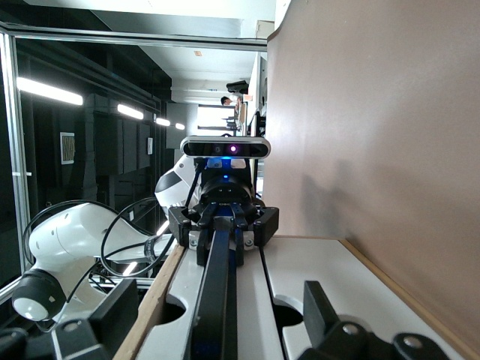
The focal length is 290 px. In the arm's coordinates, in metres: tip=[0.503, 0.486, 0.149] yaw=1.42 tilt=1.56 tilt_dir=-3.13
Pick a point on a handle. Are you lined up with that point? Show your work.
Handle: pixel (217, 284)
Where the gripper would land, going straight down: (222, 286)
Gap right in the image ≈ 0.000 m
Gap up in the image ≈ 0.001 m
Image right, in the arm's axes = (cos(yaw), sin(yaw)) = (cos(1.42), sin(1.42)) = (0.150, 0.989)
Image up, in the arm's axes = (-sin(yaw), cos(yaw)) = (-0.989, 0.150)
Move = gap right × image right + gap up × image up = 0.000 × (0.150, 0.989) + 0.001 × (-0.989, 0.150) = (-0.001, 0.000) m
Goal = tip + move = (0.503, 0.486) + (-0.001, 0.000) = (0.502, 0.486) m
Length of the move = √((-0.001)² + 0.000²) = 0.001 m
Lined up (within 0.02 m)? 0.001 < 0.02, so yes
